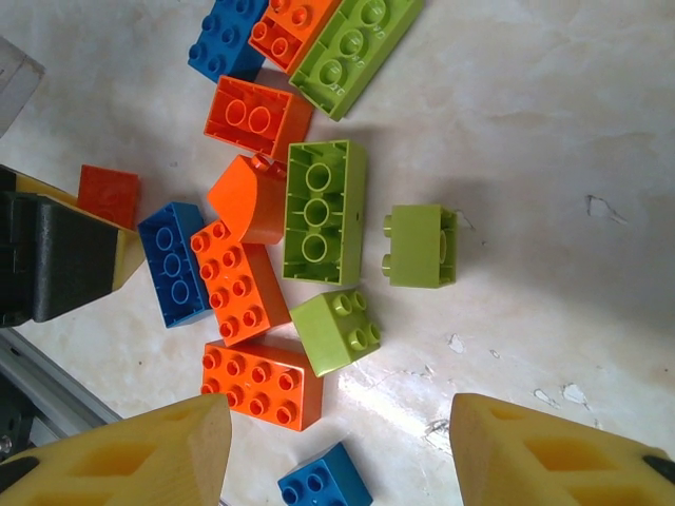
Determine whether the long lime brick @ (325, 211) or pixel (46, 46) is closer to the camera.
the long lime brick @ (325, 211)
